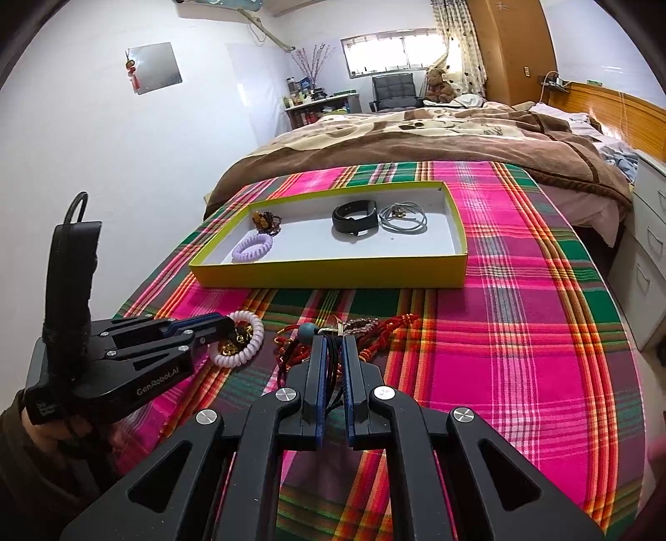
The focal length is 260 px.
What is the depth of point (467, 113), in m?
1.027
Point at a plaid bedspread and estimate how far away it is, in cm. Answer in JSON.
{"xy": [528, 346], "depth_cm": 13.3}
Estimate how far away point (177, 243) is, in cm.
143.3
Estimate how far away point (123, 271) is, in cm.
109.1
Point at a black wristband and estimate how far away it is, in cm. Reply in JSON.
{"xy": [343, 224], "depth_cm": 27.6}
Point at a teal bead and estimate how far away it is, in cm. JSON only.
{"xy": [306, 333], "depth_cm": 13.6}
